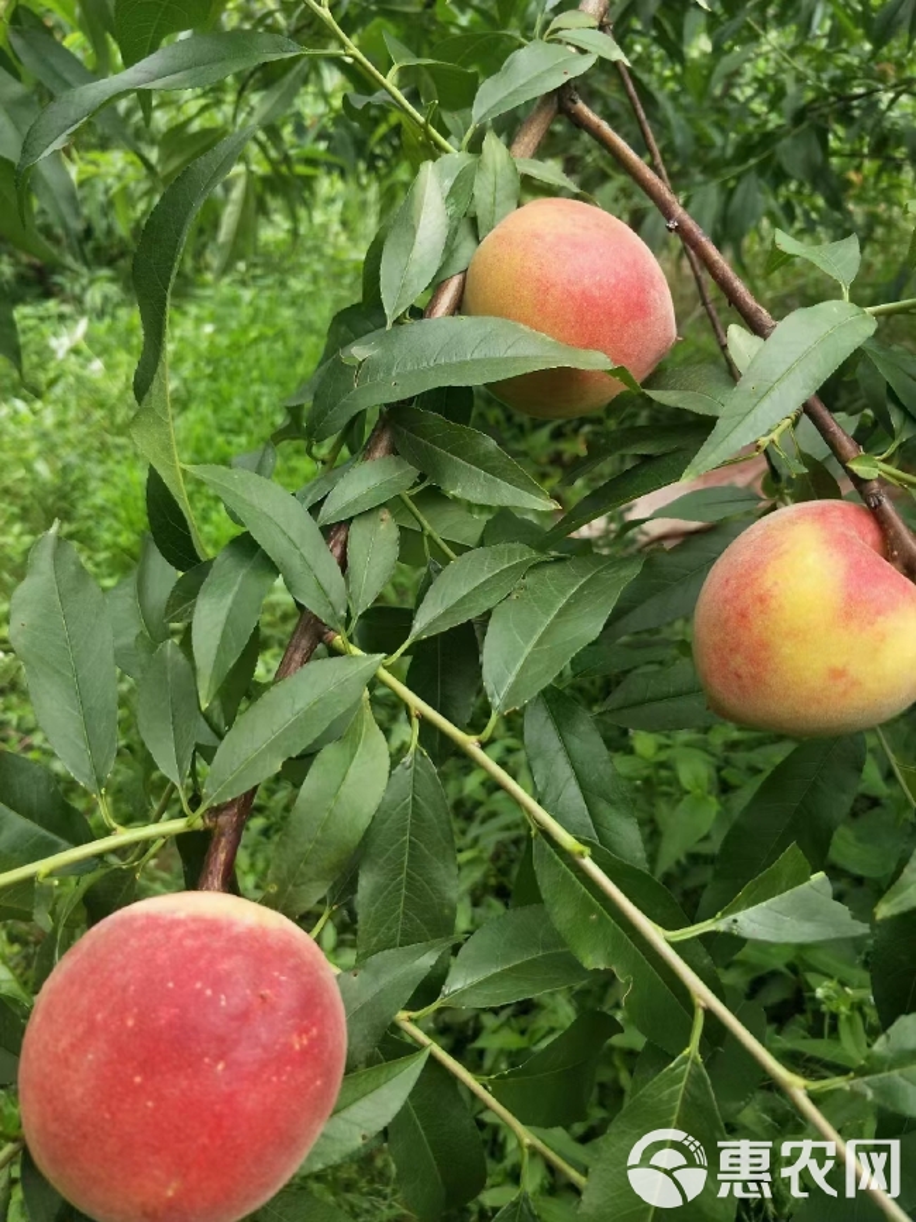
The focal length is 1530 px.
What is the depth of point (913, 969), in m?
0.46
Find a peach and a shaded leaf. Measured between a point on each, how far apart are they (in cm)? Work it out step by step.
Peach: at (572, 300), depth ≈ 51.8 cm
Shaded leaf: at (66, 657), depth ≈ 45.4 cm
Difference in the image plane ≈ 19.5 cm
Depth difference = 51.8 - 45.4 = 6.4 cm
Straight-line distance = √(difference in the image plane² + depth difference²) = √(19.5² + 6.4²) = 20.5 cm
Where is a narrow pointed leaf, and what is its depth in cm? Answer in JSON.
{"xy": [434, 365], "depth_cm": 48.5}
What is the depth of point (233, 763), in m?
0.42
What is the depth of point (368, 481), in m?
0.49
